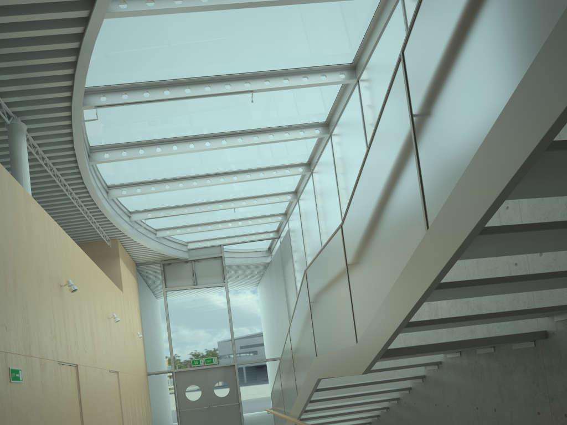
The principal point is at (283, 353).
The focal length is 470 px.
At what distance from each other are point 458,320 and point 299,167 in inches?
336

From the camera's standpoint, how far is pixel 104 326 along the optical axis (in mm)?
9321

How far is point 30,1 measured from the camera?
4.45 m

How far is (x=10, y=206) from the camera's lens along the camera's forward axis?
17.0ft

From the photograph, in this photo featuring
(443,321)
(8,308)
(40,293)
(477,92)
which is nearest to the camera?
(477,92)

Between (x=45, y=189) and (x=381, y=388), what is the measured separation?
691 centimetres

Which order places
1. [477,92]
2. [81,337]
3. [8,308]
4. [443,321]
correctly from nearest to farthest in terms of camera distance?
[477,92], [443,321], [8,308], [81,337]

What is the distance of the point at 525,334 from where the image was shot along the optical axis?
12.5 feet

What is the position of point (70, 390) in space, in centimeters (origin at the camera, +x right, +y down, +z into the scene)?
(-303, 54, 667)

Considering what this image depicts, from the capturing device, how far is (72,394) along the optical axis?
22.2 ft

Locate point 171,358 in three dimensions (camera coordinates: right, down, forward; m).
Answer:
(-3.54, 0.16, 14.93)

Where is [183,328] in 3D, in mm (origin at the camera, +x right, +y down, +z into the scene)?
(-3204, -778, 15082)

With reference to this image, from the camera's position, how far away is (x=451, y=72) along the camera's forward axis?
208 cm

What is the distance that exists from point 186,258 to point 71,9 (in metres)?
10.5

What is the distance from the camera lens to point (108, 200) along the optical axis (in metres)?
9.97

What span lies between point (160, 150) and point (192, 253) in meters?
6.53

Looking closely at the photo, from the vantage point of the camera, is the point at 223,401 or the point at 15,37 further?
the point at 223,401

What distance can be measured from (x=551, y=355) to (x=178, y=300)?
500 inches

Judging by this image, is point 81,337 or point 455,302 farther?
point 81,337

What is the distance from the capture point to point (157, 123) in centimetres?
789

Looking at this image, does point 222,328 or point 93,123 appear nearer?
point 93,123

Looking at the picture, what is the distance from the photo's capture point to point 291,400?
7392 mm

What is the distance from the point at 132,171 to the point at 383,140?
26.0 feet
